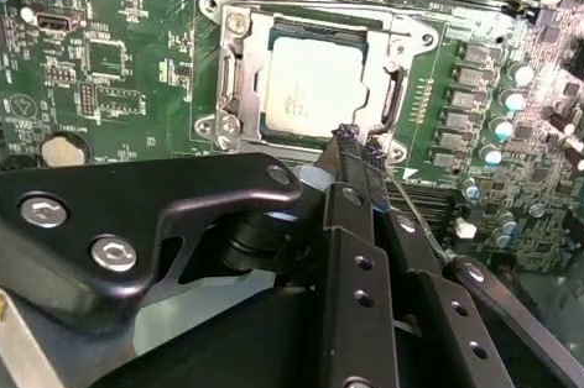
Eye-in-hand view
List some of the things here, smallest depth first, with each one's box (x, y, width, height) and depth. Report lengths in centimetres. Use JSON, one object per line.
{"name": "cylindrical capacitor", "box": [509, 63, 27, 23], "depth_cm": 21.4}
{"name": "cylindrical capacitor", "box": [500, 90, 26, 22], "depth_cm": 22.0}
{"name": "cylindrical capacitor", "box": [549, 114, 28, 22], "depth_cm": 22.5}
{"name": "cylindrical capacitor", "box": [490, 117, 23, 25], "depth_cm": 22.6}
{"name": "cylindrical capacitor", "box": [479, 145, 23, 22], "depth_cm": 23.3}
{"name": "cylindrical capacitor", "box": [460, 177, 21, 24], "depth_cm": 24.3}
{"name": "cylindrical capacitor", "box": [497, 213, 21, 22], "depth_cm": 25.5}

